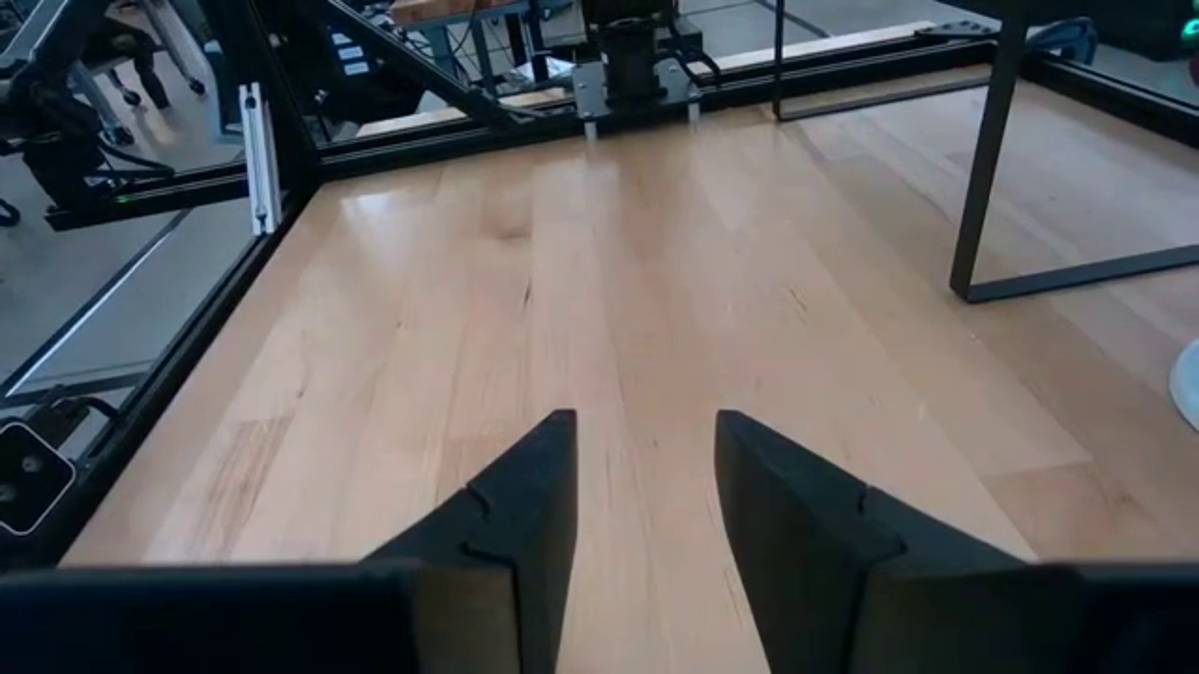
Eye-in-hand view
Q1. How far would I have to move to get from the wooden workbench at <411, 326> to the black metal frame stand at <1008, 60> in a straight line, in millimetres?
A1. 355 mm

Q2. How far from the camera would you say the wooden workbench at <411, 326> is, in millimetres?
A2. 407 mm

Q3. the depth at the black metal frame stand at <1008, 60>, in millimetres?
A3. 265 mm

